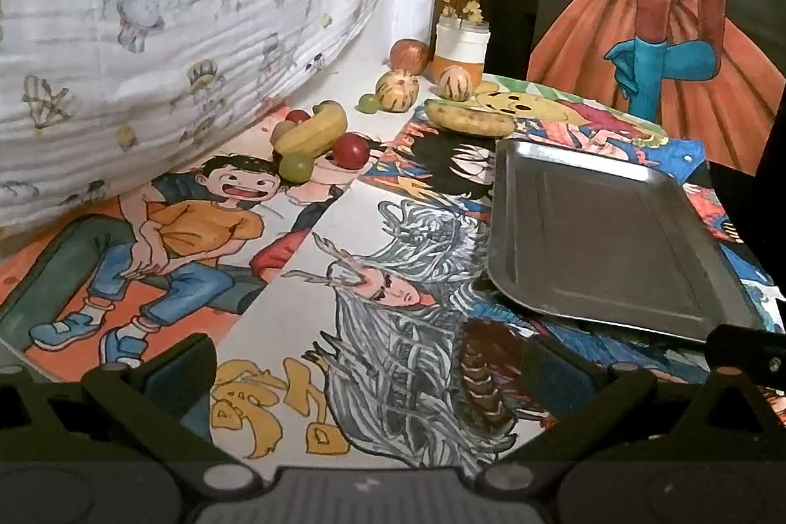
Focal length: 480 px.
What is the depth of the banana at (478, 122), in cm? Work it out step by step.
Real size ≈ 10.1 cm
Edges: (425, 111), (513, 130)
Apparent size = √((513 - 425)² + (130 - 111)²) = 90 px
Depth = focal length × real size / apparent size = 480 × 10.1 / 90 = 53.9 cm
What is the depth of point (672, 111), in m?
0.85
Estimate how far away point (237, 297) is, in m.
0.25
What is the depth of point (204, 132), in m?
0.35
